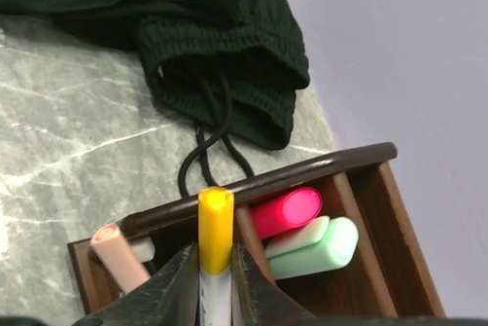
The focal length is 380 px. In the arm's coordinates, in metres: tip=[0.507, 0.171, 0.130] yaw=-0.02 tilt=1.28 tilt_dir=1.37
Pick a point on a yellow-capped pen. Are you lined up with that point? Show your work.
Yellow-capped pen: at (216, 200)
Going straight down, the gripper lands at: (213, 253)
Error right in the picture: about -0.011 m
Error up in the picture: about 0.013 m
Picture right, in the arm's axes = (cos(yaw), sin(yaw)) = (cos(-0.02), sin(-0.02)) = (1.000, -0.020)
Picture up, in the arm's axes = (-sin(yaw), cos(yaw)) = (0.020, 1.000)
Move = error right * picture right + error up * picture up = -0.011 * (1.000, -0.020) + 0.013 * (0.020, 1.000) = (-0.011, 0.013) m
Target = tip + move = (0.507, 0.171) + (-0.011, 0.013) = (0.496, 0.184) m
Length of the move = sqrt((-0.011)^2 + 0.013^2) = 0.017 m
Lined up (within 0.02 m)? 0.017 < 0.02, so yes
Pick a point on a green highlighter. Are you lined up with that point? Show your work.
Green highlighter: at (322, 246)
Going straight down, the gripper lands at: (213, 253)
Error right in the picture: about 0.043 m
Error up in the picture: about 0.006 m
Picture right, in the arm's axes = (cos(yaw), sin(yaw)) = (cos(-0.02), sin(-0.02)) = (1.000, -0.020)
Picture up, in the arm's axes = (-sin(yaw), cos(yaw)) = (0.020, 1.000)
Move = error right * picture right + error up * picture up = 0.043 * (1.000, -0.020) + 0.006 * (0.020, 1.000) = (0.043, 0.005) m
Target = tip + move = (0.507, 0.171) + (0.043, 0.005) = (0.550, 0.176) m
Length of the move = sqrt(0.043^2 + 0.005^2) = 0.043 m
Lined up (within 0.02 m)? 0.043 >= 0.02, so no
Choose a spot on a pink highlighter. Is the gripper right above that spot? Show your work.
Pink highlighter: at (296, 208)
Going straight down, the gripper lands at: (213, 253)
Error right in the picture: about 0.038 m
Error up in the picture: about 0.024 m
Picture right, in the arm's axes = (cos(yaw), sin(yaw)) = (cos(-0.02), sin(-0.02)) = (1.000, -0.020)
Picture up, in the arm's axes = (-sin(yaw), cos(yaw)) = (0.020, 1.000)
Move = error right * picture right + error up * picture up = 0.038 * (1.000, -0.020) + 0.024 * (0.020, 1.000) = (0.038, 0.023) m
Target = tip + move = (0.507, 0.171) + (0.038, 0.023) = (0.545, 0.194) m
Length of the move = sqrt(0.038^2 + 0.023^2) = 0.044 m
Lined up (within 0.02 m)? 0.044 >= 0.02, so no
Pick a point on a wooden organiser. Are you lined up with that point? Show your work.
Wooden organiser: at (400, 288)
Going straight down, the gripper lands at: (213, 253)
Error right in the picture: about 0.104 m
Error up in the picture: about -0.006 m
Picture right, in the arm's axes = (cos(yaw), sin(yaw)) = (cos(-0.02), sin(-0.02)) = (1.000, -0.020)
Picture up, in the arm's axes = (-sin(yaw), cos(yaw)) = (0.020, 1.000)
Move = error right * picture right + error up * picture up = 0.104 * (1.000, -0.020) + (-0.006) * (0.020, 1.000) = (0.104, -0.008) m
Target = tip + move = (0.507, 0.171) + (0.104, -0.008) = (0.611, 0.163) m
Length of the move = sqrt(0.104^2 + (-0.008)^2) = 0.104 m
Lined up (within 0.02 m)? 0.104 >= 0.02, so no
